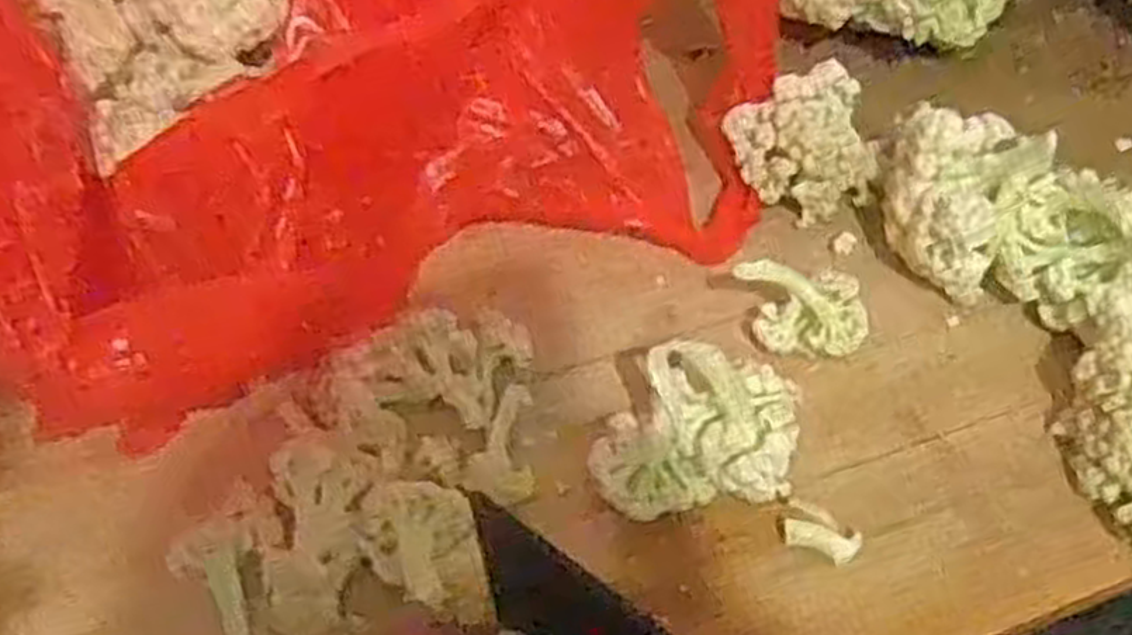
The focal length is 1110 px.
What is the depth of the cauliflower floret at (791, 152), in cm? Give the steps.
Endpoints: (779, 75), (833, 217)
Actual span ≈ 8.3 cm
Span in pixels = √((833 − 779)² + (217 − 75)²) = 152 px
Depth = focal length × actual span ÷ span in pixels = 1110 × 8.3 ÷ 152 = 60.6 cm
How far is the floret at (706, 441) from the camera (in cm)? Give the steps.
Endpoints: (589, 451), (796, 450)
Actual span ≈ 9.0 cm
Span in pixels = √((796 − 589)² + (451 − 450)²) = 207 px
Depth = focal length × actual span ÷ span in pixels = 1110 × 9.0 ÷ 207 = 48.3 cm
